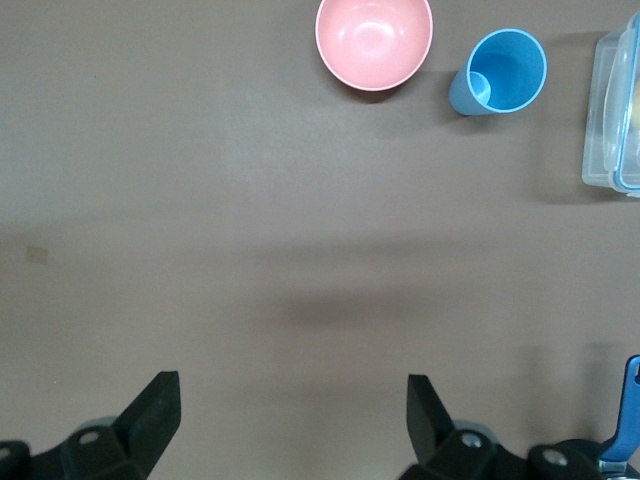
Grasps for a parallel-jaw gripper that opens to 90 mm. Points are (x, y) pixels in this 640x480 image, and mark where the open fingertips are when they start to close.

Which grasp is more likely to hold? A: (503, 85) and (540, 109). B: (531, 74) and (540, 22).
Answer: A

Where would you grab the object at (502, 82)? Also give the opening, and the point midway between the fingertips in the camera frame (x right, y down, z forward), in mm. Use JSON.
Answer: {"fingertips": [[476, 41], [512, 114]], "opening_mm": 90, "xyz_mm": [191, -182, 426]}

